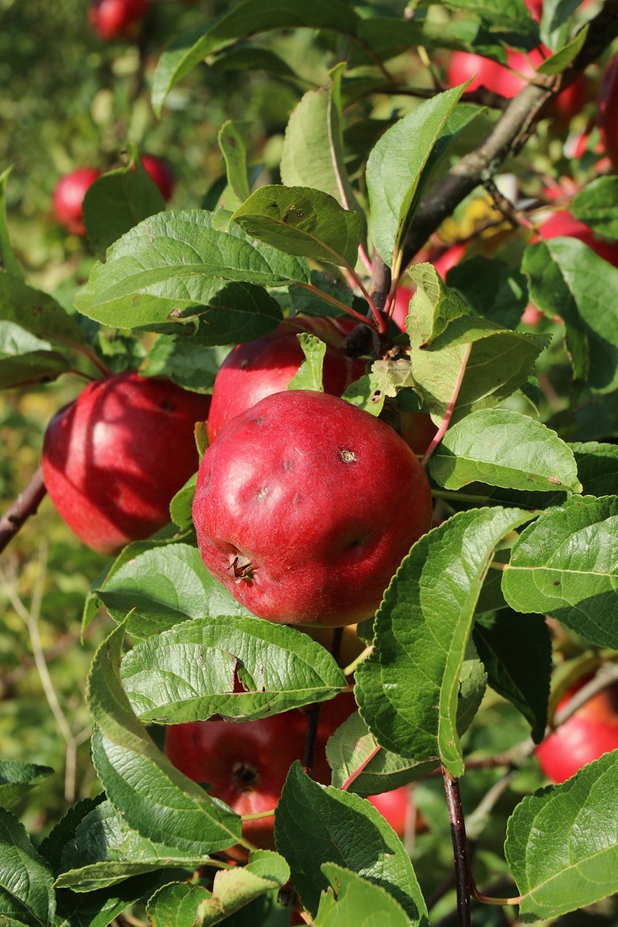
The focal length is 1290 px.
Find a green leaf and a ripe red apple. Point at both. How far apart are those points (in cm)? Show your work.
Green leaf: pixel (429, 638), depth ≈ 38.7 cm
Ripe red apple: pixel (310, 509), depth ≈ 38.5 cm
Difference in the image plane ≈ 5.3 cm
Depth difference = 38.7 − 38.5 = 0.2 cm
Total distance = √(difference in the image plane² + depth difference²) = √(5.3² + 0.2²) = 5.3 cm
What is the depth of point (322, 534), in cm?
38.6
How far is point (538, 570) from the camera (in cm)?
39.9
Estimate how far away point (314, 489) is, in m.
0.387
